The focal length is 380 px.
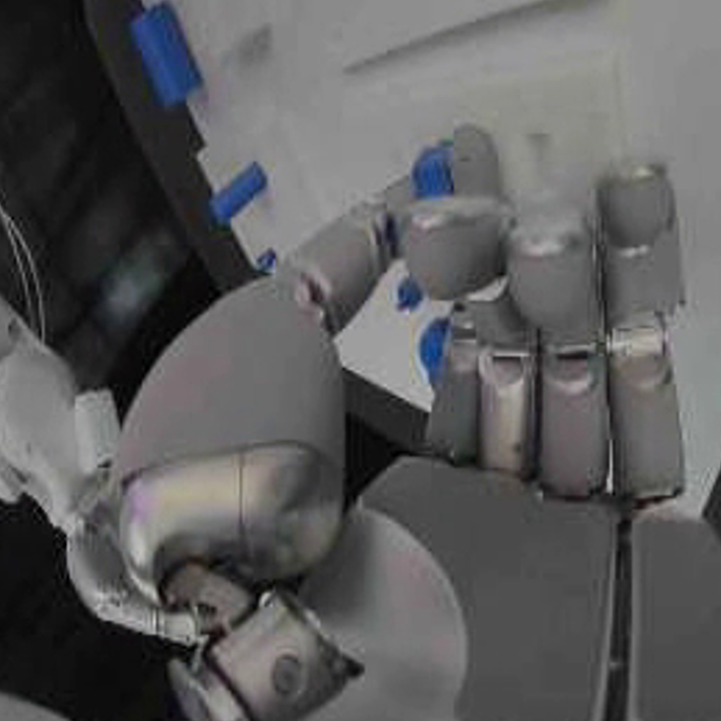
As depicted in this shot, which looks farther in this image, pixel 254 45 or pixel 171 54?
pixel 171 54

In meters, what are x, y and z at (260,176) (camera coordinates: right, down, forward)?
(-0.066, -0.090, 0.221)

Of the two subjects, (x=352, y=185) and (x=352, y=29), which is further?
(x=352, y=185)

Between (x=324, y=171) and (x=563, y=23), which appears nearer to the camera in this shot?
(x=563, y=23)

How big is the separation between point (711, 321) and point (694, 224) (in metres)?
0.04

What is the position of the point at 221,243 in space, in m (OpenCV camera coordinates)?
(-0.191, -0.119, 0.478)

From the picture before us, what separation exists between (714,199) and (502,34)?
7.8 cm

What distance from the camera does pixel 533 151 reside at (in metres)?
0.10

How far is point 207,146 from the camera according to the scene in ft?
0.95

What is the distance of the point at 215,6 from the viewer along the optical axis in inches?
5.52

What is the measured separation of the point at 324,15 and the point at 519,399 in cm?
13.4

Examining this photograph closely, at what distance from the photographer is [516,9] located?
0.260ft

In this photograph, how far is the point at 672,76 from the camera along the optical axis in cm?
6.1

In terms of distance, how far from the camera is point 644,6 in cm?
5.6

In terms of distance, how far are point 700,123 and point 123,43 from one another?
1.756 ft

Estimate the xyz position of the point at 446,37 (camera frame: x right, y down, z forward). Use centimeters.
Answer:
(2.7, -8.5, 10.0)

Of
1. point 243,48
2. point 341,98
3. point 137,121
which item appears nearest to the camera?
point 341,98

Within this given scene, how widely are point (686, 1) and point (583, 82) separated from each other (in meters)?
0.03

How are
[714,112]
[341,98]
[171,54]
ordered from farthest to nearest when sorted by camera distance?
[171,54], [341,98], [714,112]

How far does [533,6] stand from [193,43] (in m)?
0.24

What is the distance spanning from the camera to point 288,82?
168 millimetres

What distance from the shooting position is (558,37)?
3.02 inches

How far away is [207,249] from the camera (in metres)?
0.56
